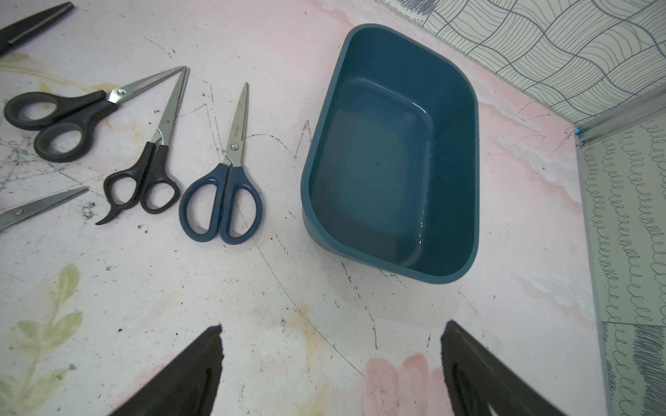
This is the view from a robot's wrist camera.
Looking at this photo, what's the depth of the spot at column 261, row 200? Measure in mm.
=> Roughly 223 mm.
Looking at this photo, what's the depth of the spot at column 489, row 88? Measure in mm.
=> Roughly 397 mm.
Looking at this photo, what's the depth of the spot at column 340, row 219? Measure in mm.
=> Roughly 243 mm.
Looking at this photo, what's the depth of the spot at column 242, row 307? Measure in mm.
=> Roughly 198 mm.
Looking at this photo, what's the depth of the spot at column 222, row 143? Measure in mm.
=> Roughly 236 mm.
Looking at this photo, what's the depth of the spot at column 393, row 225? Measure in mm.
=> Roughly 258 mm.
